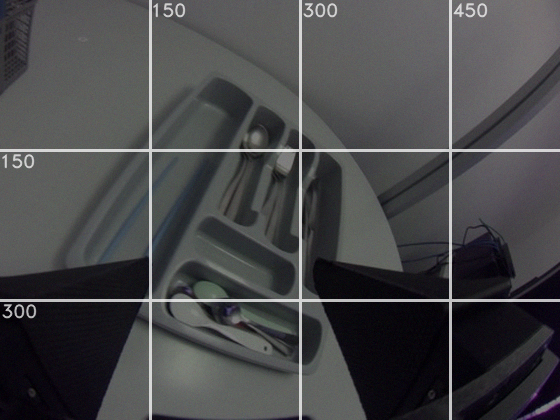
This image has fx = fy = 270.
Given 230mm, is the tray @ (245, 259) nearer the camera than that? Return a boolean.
False
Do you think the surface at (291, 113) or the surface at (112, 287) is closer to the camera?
The surface at (112, 287).
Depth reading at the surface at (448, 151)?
538mm.
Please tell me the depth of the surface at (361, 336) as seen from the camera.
71mm.
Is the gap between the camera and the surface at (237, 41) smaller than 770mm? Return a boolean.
True
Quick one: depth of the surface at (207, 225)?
269mm.
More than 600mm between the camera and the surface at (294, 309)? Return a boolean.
False
